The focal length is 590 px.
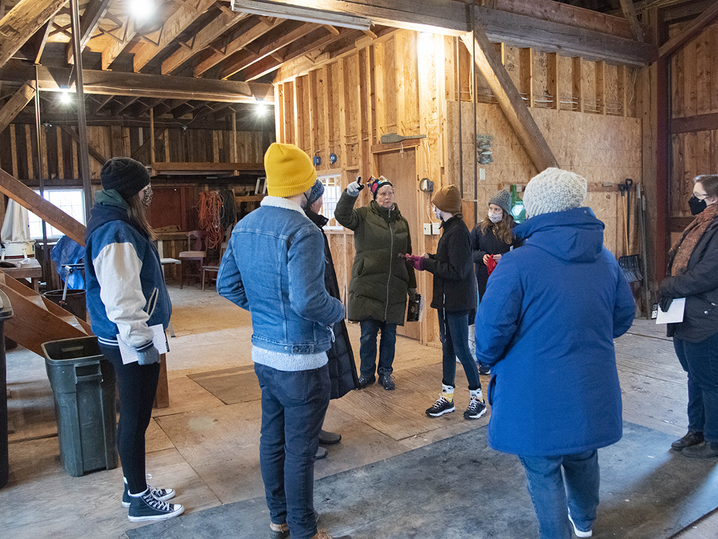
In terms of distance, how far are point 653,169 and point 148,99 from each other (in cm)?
965

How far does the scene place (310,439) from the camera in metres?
2.40

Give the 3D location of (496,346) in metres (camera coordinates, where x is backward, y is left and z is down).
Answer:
(-2.12, -0.49, 0.28)

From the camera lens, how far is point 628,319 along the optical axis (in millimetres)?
2285

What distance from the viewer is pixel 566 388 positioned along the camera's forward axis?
2.05 metres

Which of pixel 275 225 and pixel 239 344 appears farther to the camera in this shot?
pixel 239 344

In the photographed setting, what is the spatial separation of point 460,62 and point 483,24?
1.41 feet

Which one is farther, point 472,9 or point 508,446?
point 472,9

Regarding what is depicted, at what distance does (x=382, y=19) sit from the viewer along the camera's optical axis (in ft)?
17.7

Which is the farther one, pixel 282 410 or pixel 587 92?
pixel 587 92

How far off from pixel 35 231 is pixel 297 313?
12.4 metres

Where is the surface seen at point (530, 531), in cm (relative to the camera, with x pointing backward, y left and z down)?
(-267, -77, 118)

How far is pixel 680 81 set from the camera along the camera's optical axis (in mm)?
7736

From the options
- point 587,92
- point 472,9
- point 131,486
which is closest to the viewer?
point 131,486

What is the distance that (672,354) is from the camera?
18.9 ft

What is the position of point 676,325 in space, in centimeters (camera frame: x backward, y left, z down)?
(-338, -182, 32)

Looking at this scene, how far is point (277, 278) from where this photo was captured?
229cm

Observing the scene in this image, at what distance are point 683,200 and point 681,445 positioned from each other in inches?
209

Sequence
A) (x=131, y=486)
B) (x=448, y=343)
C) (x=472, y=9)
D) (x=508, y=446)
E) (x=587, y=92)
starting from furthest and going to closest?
(x=587, y=92), (x=472, y=9), (x=448, y=343), (x=131, y=486), (x=508, y=446)

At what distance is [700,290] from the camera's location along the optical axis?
319cm

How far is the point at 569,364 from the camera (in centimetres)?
206

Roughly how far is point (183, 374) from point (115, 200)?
314cm

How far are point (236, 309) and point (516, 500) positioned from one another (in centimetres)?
688
